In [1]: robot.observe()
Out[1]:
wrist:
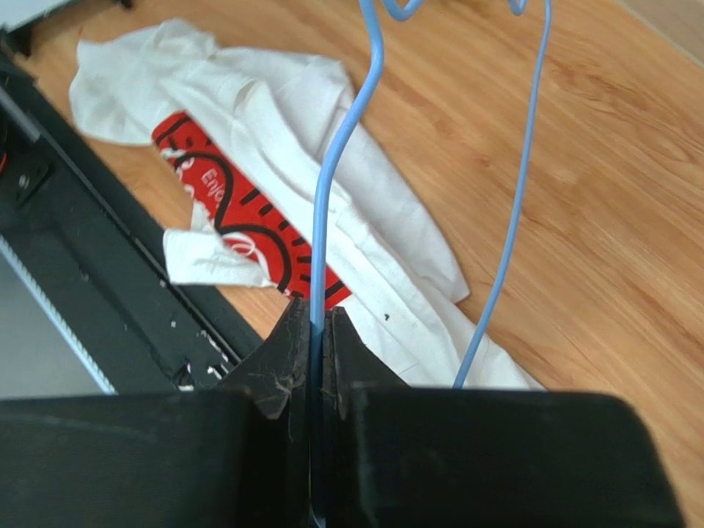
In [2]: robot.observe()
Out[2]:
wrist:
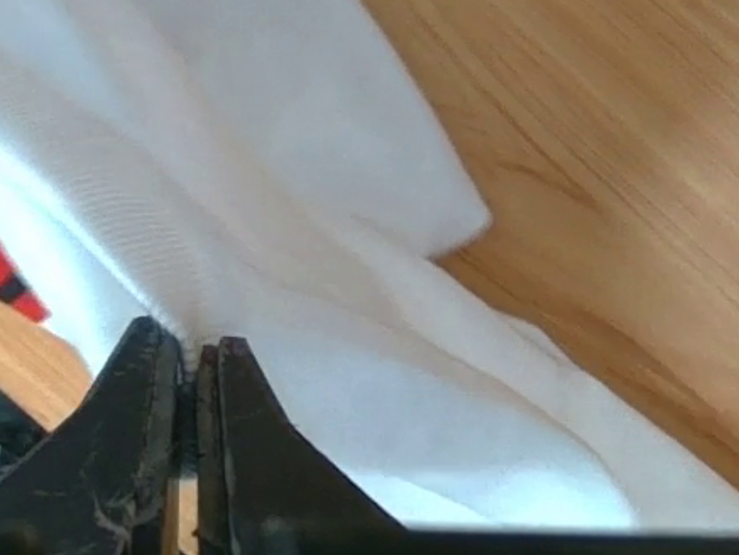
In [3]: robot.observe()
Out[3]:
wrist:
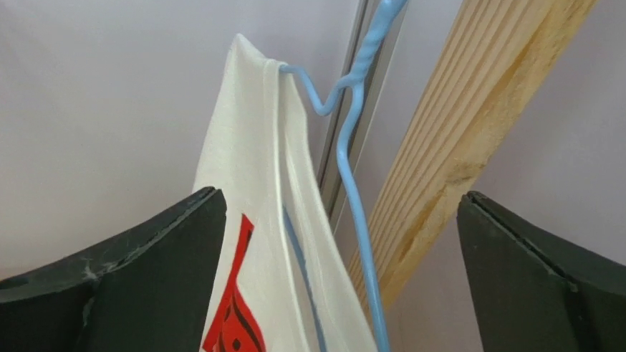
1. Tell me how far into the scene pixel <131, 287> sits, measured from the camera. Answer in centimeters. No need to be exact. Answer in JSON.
{"result_cm": 9}
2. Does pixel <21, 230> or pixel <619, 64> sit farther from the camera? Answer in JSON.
{"result": "pixel <21, 230>"}
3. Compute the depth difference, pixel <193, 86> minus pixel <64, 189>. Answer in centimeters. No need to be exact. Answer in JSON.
{"result_cm": -7}
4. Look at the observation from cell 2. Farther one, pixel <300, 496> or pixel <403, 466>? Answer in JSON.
{"result": "pixel <403, 466>"}
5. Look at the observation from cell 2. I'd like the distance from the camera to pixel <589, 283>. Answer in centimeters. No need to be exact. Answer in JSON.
{"result_cm": 31}
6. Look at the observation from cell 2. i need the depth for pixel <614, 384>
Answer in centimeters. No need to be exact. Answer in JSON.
{"result_cm": 32}
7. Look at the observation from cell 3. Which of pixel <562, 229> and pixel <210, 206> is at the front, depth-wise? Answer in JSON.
{"result": "pixel <210, 206>"}
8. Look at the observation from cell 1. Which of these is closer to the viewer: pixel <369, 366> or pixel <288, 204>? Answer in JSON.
{"result": "pixel <369, 366>"}
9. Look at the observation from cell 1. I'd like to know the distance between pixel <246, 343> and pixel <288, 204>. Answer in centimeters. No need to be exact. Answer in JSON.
{"result_cm": 16}
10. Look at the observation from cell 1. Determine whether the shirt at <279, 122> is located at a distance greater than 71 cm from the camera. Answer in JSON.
{"result": false}
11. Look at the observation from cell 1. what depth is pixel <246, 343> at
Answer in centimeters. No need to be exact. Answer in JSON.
{"result_cm": 48}
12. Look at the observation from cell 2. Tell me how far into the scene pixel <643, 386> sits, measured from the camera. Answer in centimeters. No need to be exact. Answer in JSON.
{"result_cm": 32}
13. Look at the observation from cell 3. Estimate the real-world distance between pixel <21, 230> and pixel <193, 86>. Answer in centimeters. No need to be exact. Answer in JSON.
{"result_cm": 28}
